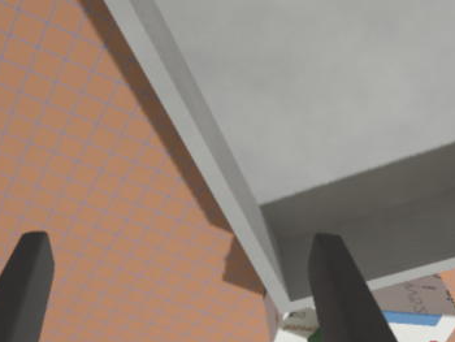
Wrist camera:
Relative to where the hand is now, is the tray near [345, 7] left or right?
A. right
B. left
A
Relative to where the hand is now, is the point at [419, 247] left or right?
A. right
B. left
A
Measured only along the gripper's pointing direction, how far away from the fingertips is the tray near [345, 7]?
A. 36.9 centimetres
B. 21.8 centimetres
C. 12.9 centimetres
C
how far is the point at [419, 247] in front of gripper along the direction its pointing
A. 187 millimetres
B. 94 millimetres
B
